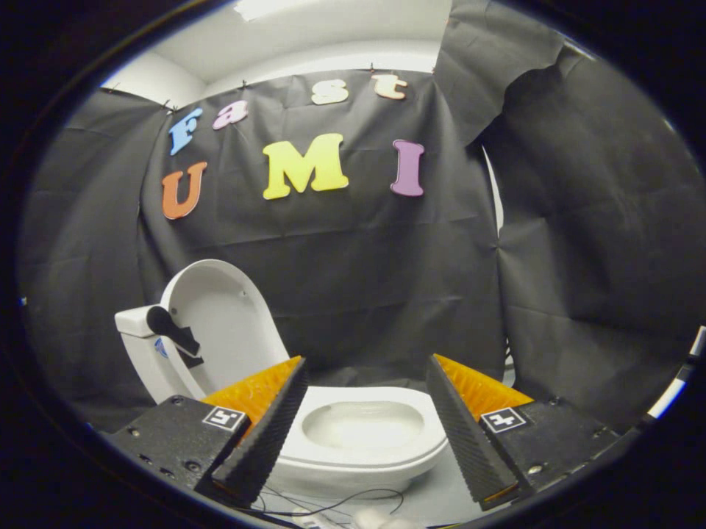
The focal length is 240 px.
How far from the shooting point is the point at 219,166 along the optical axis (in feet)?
2.84

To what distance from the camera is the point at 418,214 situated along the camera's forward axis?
33.72 inches

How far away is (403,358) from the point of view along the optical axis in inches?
35.42

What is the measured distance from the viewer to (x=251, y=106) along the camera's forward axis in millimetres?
822

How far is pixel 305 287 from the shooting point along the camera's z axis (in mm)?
903

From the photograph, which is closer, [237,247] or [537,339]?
[537,339]

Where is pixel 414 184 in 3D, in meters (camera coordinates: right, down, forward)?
(0.229, -0.351, 0.836)

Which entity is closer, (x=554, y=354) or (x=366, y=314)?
(x=554, y=354)

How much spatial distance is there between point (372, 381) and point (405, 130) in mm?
1238

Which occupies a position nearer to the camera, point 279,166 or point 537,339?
point 537,339

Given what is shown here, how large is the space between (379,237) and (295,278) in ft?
1.20

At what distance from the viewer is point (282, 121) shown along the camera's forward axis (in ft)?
2.73

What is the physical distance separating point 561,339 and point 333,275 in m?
0.81

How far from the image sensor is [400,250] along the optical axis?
86.8 centimetres

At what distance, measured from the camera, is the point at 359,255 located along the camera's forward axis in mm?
877

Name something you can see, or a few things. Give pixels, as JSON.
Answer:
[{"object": "black flush handle", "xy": [171, 330]}, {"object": "white tank", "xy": [141, 345]}, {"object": "open bowl", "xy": [362, 425]}, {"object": "small white toilet", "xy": [366, 455]}]

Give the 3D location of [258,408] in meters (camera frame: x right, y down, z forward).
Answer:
(-0.046, 0.075, 0.083)

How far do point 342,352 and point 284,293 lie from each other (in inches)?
14.42
